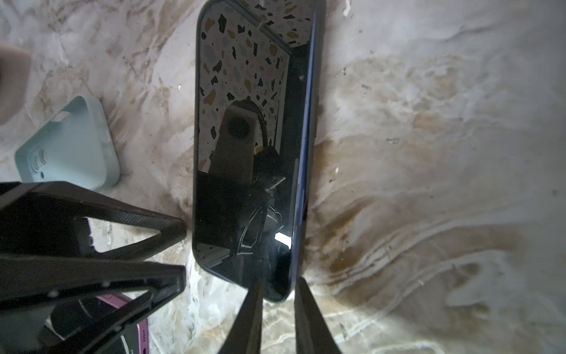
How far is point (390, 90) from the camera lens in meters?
0.089

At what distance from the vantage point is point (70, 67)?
0.179 metres

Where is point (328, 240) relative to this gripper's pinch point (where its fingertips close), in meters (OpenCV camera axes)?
(0.028, -0.018, 0.012)

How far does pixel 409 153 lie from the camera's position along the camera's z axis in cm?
8.9

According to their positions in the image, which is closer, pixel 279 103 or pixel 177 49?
pixel 279 103

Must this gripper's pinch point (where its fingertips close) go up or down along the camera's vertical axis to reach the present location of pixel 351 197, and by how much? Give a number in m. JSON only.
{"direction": "up", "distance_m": 0.040}

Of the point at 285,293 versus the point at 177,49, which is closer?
the point at 285,293

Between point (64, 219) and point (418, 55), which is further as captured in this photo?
point (64, 219)

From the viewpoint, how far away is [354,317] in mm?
106

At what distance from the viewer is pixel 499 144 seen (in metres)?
0.078

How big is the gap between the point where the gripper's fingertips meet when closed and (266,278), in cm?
1.5

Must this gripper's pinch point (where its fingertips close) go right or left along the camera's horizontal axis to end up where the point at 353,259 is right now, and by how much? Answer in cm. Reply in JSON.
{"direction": "right", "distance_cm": 3.9}

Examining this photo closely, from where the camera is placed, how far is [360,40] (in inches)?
3.60

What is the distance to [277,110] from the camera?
0.099 m

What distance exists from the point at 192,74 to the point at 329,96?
3.54 inches

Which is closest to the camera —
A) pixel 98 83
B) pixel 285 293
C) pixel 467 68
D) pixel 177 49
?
pixel 467 68

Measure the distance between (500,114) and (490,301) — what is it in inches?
2.85

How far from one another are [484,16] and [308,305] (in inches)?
4.83

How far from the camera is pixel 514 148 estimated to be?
3.01 inches

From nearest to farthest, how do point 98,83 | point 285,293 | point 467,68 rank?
point 467,68 → point 285,293 → point 98,83

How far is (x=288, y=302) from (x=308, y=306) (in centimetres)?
5.2

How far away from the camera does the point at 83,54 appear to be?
17.0 centimetres

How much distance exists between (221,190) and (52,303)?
76 millimetres

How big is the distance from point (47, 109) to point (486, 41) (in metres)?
0.339

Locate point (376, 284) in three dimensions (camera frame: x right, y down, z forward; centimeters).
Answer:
(4.9, 5.2, 10.0)

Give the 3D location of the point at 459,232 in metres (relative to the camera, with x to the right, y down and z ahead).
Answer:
(0.078, 0.023, 0.085)

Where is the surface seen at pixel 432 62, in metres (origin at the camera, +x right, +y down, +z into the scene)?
(0.064, -0.044, 0.083)
